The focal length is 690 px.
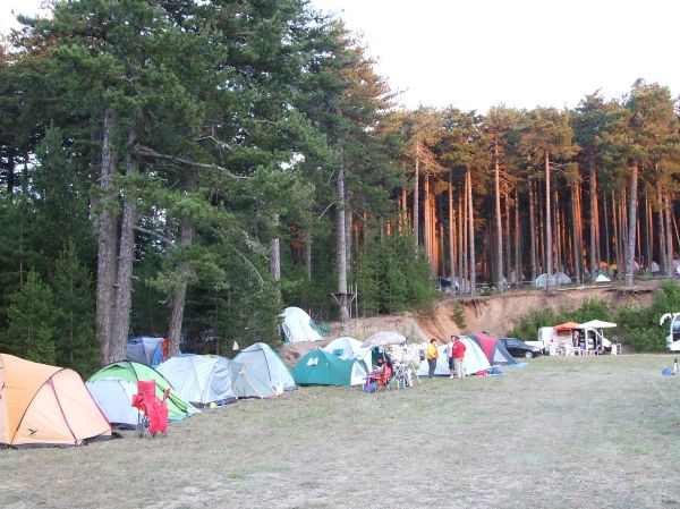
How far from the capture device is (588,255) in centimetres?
6056

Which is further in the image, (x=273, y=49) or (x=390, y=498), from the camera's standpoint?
(x=273, y=49)

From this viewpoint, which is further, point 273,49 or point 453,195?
point 453,195

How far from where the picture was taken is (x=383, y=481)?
8.50 m

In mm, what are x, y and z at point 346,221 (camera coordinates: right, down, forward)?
(348, -1834, 38656)

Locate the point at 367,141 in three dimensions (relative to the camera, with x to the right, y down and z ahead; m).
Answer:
(1.44, -5.86, 35.81)

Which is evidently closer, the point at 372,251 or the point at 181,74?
the point at 181,74

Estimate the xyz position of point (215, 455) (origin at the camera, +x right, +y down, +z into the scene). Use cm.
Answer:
(-192, 311, 1073)

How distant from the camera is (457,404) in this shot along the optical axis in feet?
52.9

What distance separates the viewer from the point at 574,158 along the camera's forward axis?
47.1 m

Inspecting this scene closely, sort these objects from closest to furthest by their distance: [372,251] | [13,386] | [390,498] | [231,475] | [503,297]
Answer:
[390,498]
[231,475]
[13,386]
[372,251]
[503,297]

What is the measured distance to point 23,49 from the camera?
3312 centimetres

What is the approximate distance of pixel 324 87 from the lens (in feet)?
97.6

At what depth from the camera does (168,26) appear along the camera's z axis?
56.0 feet

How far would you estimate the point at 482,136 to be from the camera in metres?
44.5

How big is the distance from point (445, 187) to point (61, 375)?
37.9m

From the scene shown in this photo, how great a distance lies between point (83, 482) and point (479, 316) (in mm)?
38234

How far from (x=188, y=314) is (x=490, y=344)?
12.0 m

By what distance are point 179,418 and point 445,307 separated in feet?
99.4

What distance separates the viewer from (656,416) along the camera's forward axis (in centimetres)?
1272

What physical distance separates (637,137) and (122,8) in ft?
110

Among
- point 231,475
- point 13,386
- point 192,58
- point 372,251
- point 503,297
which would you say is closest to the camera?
point 231,475

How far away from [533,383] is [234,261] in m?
10.00
